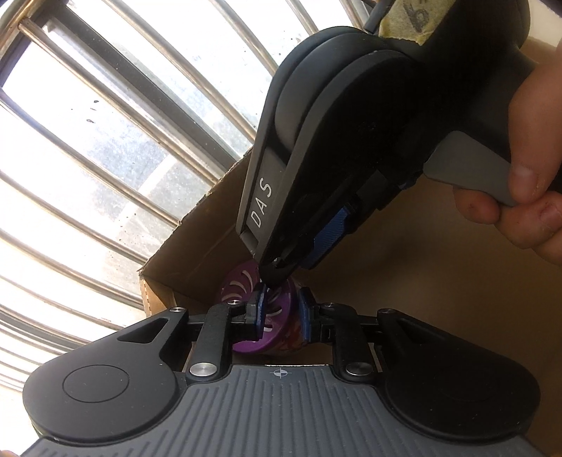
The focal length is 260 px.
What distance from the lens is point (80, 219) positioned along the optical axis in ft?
1.54

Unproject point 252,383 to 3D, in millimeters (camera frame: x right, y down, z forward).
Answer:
(-9, 36, 57)

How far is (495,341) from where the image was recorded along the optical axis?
0.11m

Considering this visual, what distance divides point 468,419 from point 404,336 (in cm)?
4.0

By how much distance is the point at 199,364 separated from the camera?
64 mm

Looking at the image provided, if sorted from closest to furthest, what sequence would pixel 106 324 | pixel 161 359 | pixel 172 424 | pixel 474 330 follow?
pixel 172 424
pixel 161 359
pixel 474 330
pixel 106 324

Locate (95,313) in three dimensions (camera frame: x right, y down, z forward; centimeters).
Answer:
(-56.5, 23.3, 60.9)

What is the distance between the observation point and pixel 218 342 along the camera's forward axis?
7.8 centimetres

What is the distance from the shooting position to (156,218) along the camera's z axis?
1.931 feet

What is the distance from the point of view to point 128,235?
56.4 cm

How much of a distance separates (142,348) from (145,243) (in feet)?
2.02

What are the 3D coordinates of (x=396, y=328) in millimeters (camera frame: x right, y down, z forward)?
(38, 33, 83)

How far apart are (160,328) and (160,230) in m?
0.58

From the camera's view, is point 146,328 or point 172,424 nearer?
point 172,424

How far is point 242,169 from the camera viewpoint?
20.5 cm

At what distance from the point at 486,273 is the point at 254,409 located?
163 mm

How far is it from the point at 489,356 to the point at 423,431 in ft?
0.12

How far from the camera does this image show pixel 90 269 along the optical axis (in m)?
0.54

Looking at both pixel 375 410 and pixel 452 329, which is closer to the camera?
pixel 375 410

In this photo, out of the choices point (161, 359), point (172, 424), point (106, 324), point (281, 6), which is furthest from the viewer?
point (106, 324)

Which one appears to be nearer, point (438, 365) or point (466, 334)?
point (438, 365)

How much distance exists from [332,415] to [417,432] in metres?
0.02

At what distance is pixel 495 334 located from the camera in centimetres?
11.5
